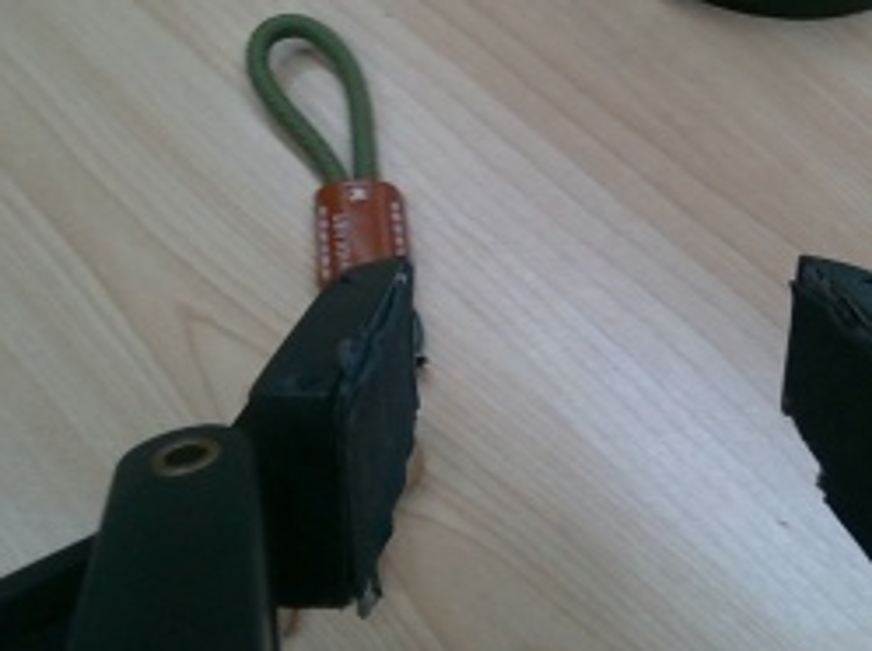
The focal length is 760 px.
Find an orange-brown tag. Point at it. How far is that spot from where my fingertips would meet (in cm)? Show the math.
Where the fingertips would meet: pixel (598, 313), depth ≈ 11.2 cm
Orange-brown tag: pixel (362, 204), depth ≈ 21.0 cm
Forward = object depth - fingertip depth = 21.0 - 11.2 = 9.8 cm
Right of the fingertips ≈ -5.7 cm
Down from the fingertips ≈ -2.4 cm
Distance = √(forward² + right² + down²) = √(9.8² + (-5.7)² + (-2.4)²) = 11.6 cm
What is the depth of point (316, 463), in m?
0.070
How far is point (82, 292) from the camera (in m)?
0.212
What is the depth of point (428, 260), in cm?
21.7
